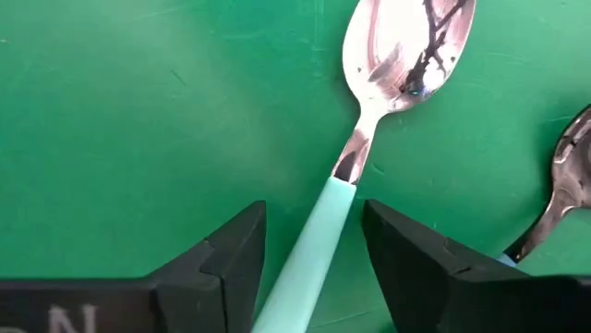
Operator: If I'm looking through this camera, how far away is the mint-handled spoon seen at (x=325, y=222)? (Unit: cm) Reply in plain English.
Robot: I'd estimate 9.5 cm.
